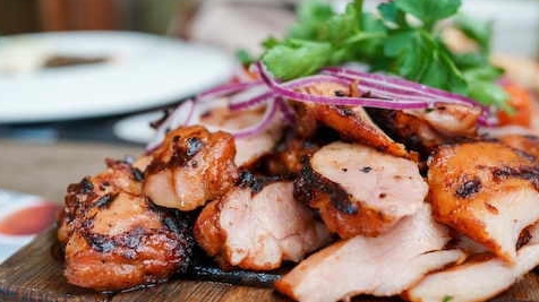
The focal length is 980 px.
From the viewpoint of this photo, the parsley sprig seen at (x=391, y=41) is forty-one centimetres away.
